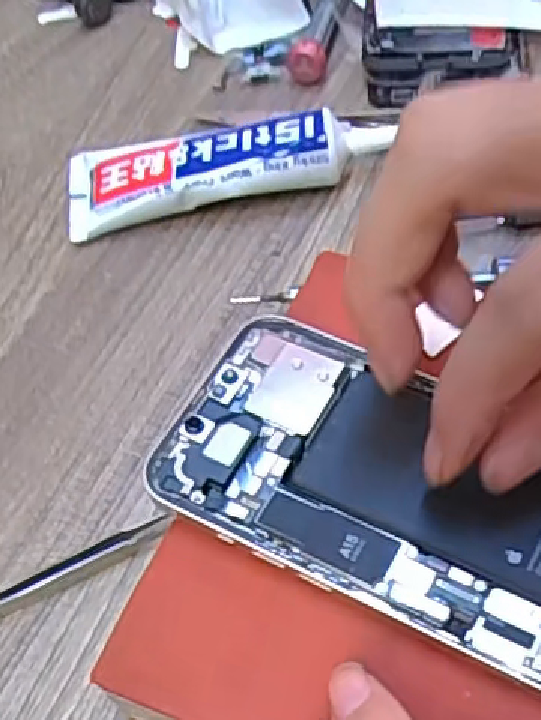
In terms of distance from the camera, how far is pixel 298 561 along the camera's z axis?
0.222 m

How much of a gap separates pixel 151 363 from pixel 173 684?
142 mm

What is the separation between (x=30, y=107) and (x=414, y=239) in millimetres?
283

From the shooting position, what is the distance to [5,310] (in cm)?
35.0

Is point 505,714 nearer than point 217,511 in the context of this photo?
Yes

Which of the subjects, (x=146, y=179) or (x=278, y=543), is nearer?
(x=278, y=543)

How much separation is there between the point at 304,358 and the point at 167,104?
0.202 m

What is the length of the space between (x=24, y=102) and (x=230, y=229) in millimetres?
133

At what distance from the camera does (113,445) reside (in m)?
0.306

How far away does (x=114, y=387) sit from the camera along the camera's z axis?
32.1 centimetres

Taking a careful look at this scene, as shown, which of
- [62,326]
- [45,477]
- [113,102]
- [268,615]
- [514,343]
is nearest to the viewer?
[514,343]

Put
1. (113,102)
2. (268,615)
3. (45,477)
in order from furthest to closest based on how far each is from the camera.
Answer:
(113,102) > (45,477) > (268,615)

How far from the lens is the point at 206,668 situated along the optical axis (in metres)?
0.213

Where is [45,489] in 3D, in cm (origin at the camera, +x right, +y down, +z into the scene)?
(-7.8, 4.5, 29.7)

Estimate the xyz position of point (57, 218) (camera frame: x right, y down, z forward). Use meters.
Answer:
(-0.089, -0.058, 0.376)

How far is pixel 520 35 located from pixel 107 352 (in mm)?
230

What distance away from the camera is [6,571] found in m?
0.279

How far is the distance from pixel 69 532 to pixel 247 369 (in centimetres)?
8.6

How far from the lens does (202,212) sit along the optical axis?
368 millimetres

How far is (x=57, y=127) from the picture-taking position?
41.6 cm

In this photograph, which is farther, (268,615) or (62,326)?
(62,326)

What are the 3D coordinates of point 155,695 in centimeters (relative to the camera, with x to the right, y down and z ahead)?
(-3.0, 8.6, 21.3)

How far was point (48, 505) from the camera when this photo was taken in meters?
0.293
